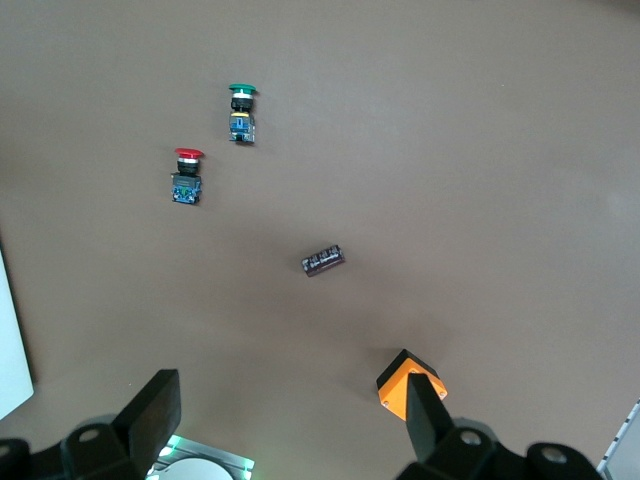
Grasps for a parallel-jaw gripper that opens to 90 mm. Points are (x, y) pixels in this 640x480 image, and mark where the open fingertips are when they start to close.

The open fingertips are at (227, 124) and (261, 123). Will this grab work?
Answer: Yes

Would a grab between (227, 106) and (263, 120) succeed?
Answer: Yes

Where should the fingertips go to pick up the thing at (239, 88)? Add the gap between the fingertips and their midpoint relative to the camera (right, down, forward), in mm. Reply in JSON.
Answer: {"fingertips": [[227, 115], [261, 115]], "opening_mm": 49, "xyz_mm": [-114, -184, 562]}

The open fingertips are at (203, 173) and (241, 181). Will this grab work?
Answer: No

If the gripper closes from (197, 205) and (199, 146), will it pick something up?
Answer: Yes

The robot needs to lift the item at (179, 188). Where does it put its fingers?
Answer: [[188, 146], [192, 204]]

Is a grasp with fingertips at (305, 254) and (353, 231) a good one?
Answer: No

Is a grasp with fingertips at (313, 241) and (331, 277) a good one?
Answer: Yes

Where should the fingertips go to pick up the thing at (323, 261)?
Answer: [[317, 245], [329, 272]]

